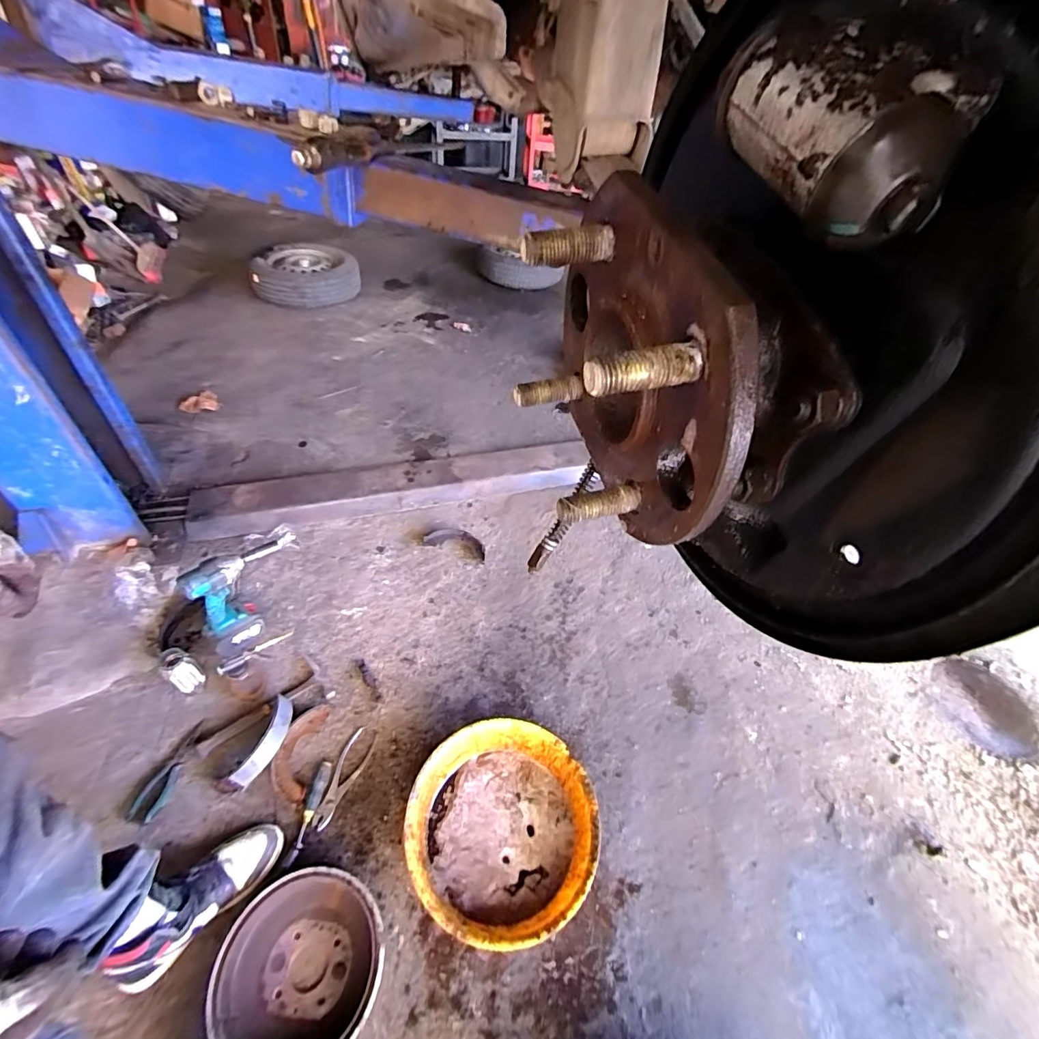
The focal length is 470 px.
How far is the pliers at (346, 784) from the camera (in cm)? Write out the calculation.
Edges: (374, 731), (314, 831)
True span across the line of sight ≈ 24.5 cm
Span in the image = sqrt((374 - 314)^2 + (831 - 731)^2) = 117 px
Depth = focal length * true span / span in the image = 470 * 24.5 / 117 = 98.4 cm
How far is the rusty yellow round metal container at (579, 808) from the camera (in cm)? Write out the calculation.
Edges: (501, 717), (501, 953)
True span across the line of sight ≈ 45.5 cm
Span in the image = 953 - 717 = 236 px
Depth = focal length * true span / span in the image = 470 * 45.5 / 236 = 90.6 cm
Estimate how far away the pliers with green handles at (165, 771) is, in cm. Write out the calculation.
Edges: (199, 723), (139, 825)
True span across the line of sight ≈ 24.4 cm
Span in the image = sqrt((199 - 139)^2 + (825 - 723)^2) = 118 px
Depth = focal length * true span / span in the image = 470 * 24.4 / 118 = 97.2 cm
